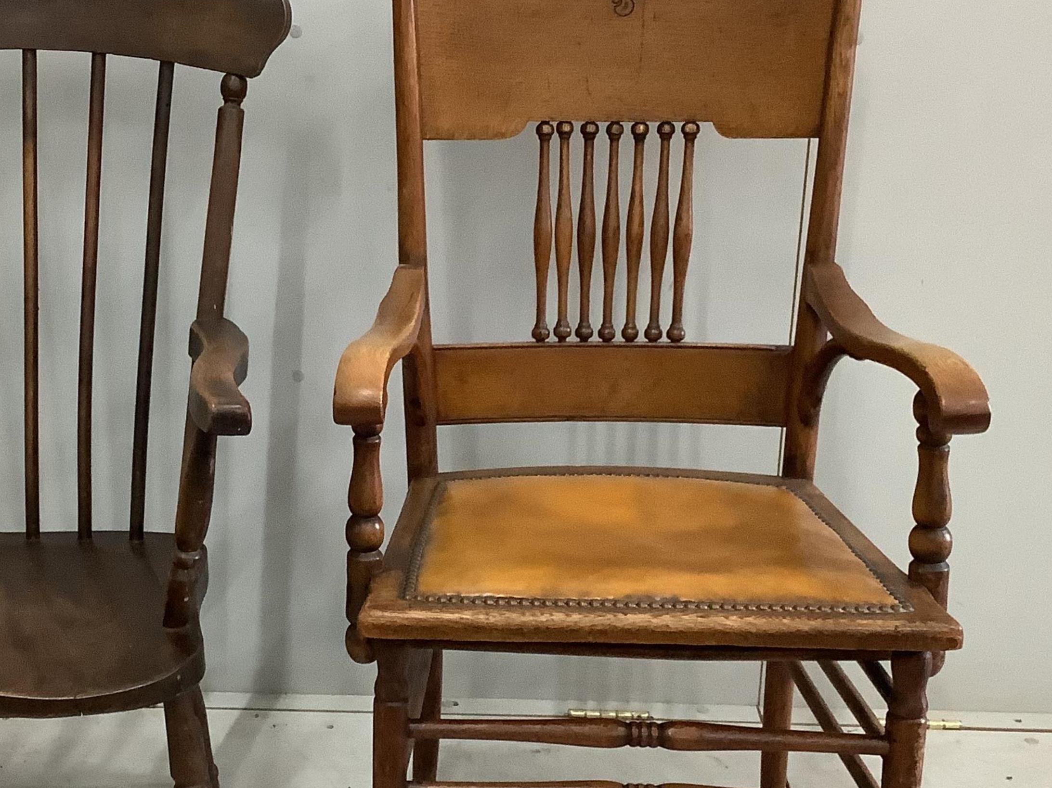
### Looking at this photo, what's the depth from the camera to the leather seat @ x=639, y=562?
1.53 metres.

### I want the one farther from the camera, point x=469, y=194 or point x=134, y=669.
Point x=469, y=194.

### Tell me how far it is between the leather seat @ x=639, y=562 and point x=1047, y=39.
0.87 metres.

